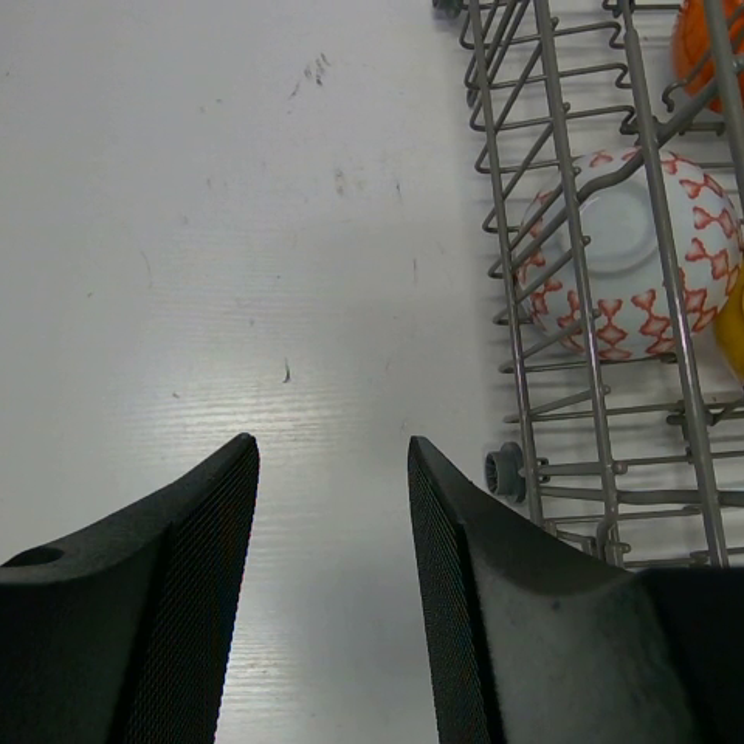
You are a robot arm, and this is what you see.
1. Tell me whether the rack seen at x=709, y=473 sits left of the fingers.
no
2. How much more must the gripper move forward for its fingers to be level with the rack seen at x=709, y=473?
~0.6 in
